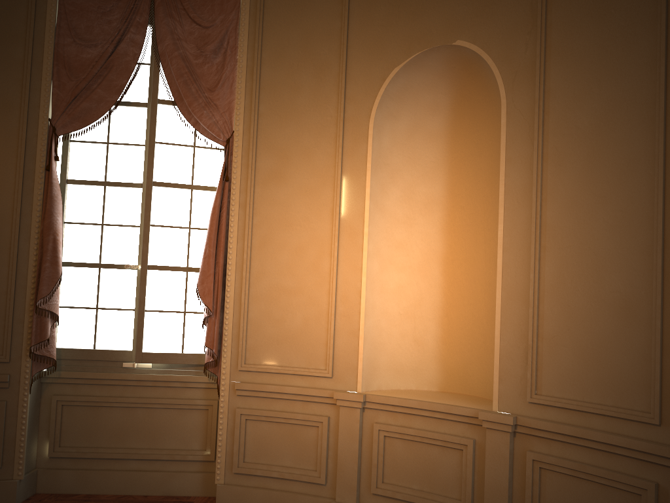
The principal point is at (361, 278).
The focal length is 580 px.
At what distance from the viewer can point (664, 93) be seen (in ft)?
8.92

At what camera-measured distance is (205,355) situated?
4.20 m

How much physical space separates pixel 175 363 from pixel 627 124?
334 cm

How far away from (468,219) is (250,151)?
5.32 feet

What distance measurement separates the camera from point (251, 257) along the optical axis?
4135mm

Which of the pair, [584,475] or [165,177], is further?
[165,177]

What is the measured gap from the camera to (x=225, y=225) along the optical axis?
415 cm

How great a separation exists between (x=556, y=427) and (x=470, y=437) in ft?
1.88

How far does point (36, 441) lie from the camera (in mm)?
4245

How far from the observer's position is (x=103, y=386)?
4317 mm

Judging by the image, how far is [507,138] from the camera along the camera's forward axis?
11.1ft

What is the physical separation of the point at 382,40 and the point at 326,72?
44 centimetres

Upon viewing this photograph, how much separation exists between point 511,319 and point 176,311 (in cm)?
245

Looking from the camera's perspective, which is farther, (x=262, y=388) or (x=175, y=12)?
(x=175, y=12)

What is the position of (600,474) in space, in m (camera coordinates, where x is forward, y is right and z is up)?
(2.85, 1.17, -0.96)

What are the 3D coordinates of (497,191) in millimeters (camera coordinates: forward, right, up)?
(3791, 887, 566)

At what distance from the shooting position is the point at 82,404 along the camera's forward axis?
4284 millimetres

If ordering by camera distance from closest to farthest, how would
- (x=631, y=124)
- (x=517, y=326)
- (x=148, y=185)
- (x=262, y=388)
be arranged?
(x=631, y=124)
(x=517, y=326)
(x=262, y=388)
(x=148, y=185)

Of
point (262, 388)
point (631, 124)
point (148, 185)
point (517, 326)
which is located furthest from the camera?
point (148, 185)

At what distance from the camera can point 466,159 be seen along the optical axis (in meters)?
4.05

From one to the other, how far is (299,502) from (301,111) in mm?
2698

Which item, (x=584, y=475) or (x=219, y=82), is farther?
(x=219, y=82)

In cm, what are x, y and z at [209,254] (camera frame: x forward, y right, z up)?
(409, -107, 17)
